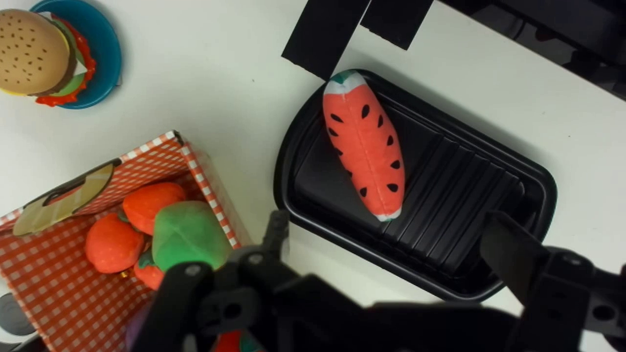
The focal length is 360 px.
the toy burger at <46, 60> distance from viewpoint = 0.284 m
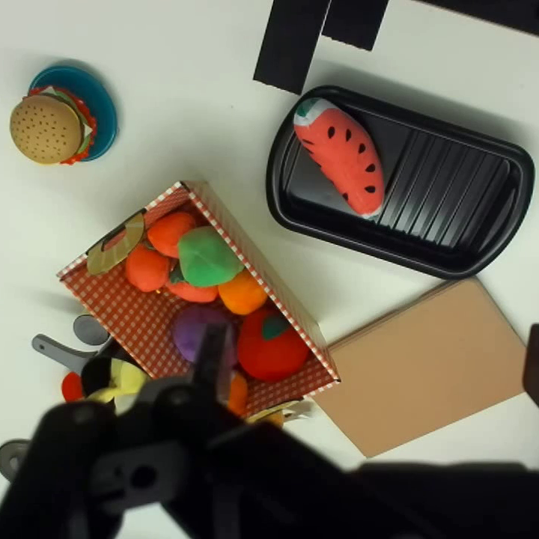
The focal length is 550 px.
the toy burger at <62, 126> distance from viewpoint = 0.529 m
